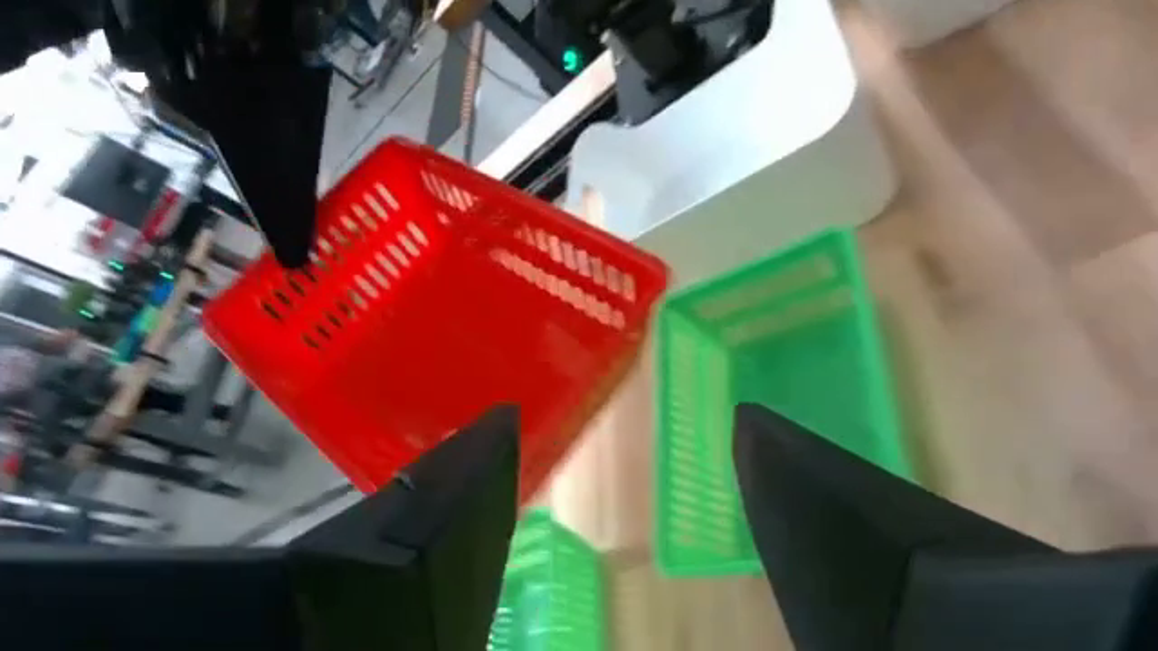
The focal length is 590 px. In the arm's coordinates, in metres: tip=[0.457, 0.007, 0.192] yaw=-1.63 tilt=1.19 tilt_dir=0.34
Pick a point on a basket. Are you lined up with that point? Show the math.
Basket: pixel (769, 335)
Where the gripper would land if it went straight down: (989, 619)
Gap right in the image ≈ -0.054 m
Gap up in the image ≈ 0.168 m
Image right, in the arm's axes = (cos(yaw), sin(yaw)) = (cos(-1.63), sin(-1.63)) = (-0.059, -0.998)
Image up, in the arm's axes = (-sin(yaw), cos(yaw)) = (0.998, -0.059)
Move = gap right · image right + gap up · image up = -0.054 · (-0.059, -0.998) + 0.168 · (0.998, -0.059) = (0.171, 0.044) m
Goal = tip + move = (0.457, 0.007) + (0.171, 0.044) = (0.628, 0.051) m
Distance to move = √(0.171² + 0.044²) = 0.177 m
Lined up (within 0.02 m)? 0.177 ≥ 0.02, so no
